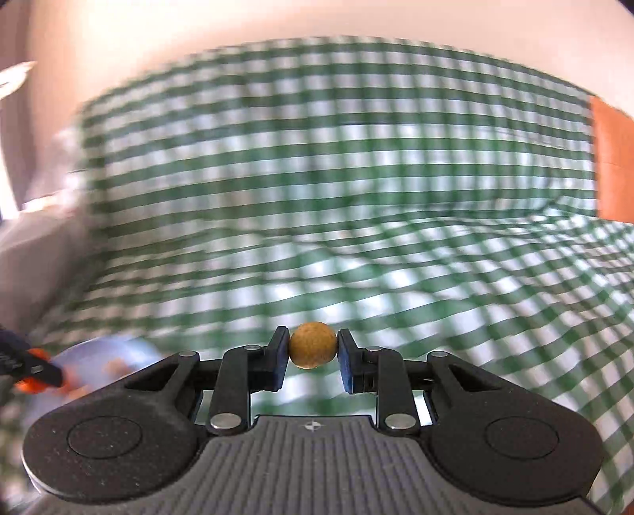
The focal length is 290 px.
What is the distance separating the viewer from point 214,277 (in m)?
0.49

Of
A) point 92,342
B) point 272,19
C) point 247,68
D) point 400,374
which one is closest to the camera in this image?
point 400,374

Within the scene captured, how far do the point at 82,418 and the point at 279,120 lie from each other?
1.965 ft

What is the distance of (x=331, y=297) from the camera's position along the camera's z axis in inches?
16.45

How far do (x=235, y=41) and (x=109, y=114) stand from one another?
1.238ft

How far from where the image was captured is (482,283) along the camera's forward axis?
0.42m

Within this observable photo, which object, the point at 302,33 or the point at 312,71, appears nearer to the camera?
the point at 312,71

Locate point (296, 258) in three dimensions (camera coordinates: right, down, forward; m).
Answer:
(-0.030, -0.012, 0.515)

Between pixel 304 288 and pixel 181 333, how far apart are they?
191 mm

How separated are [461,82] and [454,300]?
19.72 inches

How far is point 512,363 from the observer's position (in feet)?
0.94

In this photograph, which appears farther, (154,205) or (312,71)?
(154,205)

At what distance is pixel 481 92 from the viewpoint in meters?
0.52

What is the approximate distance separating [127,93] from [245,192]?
0.40 metres

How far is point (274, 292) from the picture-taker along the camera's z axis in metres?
0.44

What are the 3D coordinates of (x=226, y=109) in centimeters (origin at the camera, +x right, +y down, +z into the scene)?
(-18.0, -32.1, 53.4)

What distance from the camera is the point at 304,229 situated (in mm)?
609

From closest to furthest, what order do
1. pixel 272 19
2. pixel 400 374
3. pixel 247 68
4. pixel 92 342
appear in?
pixel 400 374, pixel 92 342, pixel 247 68, pixel 272 19

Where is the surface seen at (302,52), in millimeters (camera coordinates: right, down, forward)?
(-25, -448, 510)

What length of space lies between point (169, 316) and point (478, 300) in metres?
0.46

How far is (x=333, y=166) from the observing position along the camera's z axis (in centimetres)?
57.6

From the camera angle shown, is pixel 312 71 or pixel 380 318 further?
pixel 312 71

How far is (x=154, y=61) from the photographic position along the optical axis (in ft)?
1.99
